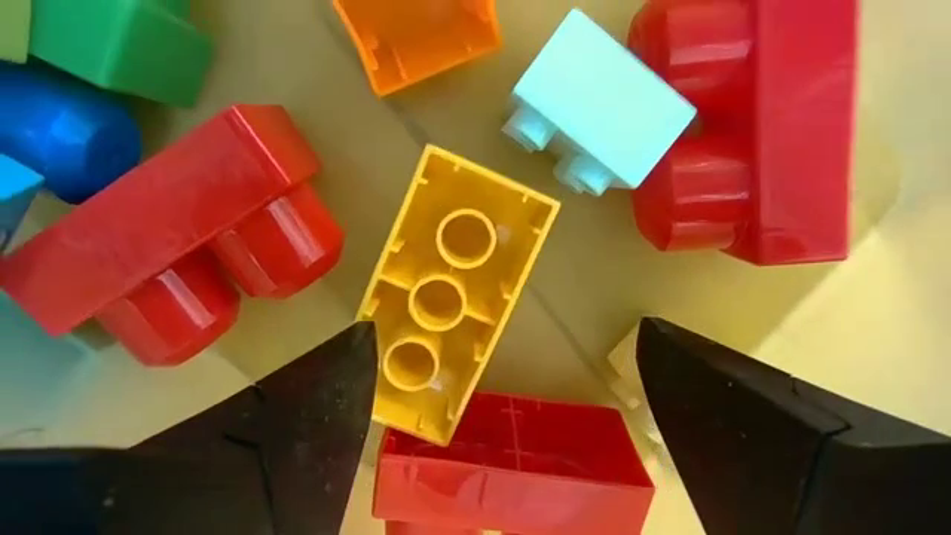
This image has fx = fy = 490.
Which side border of the image, right or left, has less space between it and the light blue block near 24,186?
Answer: Left.
If this photo were flipped top-to-bottom, would the orange block near 418,37 be to the right or left of the light blue block near 24,186?
Answer: Right.
